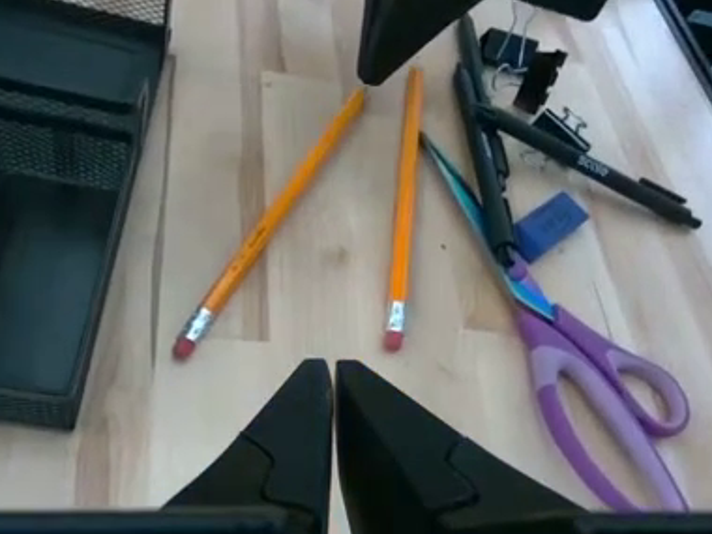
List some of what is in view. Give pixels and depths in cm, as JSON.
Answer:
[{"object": "black pen", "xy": [574, 150], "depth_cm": 34.2}]

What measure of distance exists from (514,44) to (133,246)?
266 mm

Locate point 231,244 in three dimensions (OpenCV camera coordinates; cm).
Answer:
(-5.3, -0.9, 25.3)

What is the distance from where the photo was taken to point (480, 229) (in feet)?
0.983

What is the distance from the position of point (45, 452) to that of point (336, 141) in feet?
0.631

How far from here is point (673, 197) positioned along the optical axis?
14.05 inches

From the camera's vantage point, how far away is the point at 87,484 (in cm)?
18.5

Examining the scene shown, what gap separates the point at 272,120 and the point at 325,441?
246 millimetres

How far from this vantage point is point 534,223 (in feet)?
1.024

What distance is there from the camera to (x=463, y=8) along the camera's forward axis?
11.56 inches

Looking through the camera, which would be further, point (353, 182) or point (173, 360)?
point (353, 182)

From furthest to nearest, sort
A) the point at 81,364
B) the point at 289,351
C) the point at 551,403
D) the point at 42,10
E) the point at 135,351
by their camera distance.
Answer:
the point at 42,10, the point at 551,403, the point at 289,351, the point at 135,351, the point at 81,364

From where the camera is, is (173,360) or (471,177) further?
(471,177)

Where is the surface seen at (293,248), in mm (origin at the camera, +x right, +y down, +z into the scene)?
(-28, -8, 263)

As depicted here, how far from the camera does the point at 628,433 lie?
263 millimetres

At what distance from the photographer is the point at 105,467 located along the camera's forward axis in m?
0.190

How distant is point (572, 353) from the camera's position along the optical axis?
0.272 m

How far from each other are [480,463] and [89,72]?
0.888ft
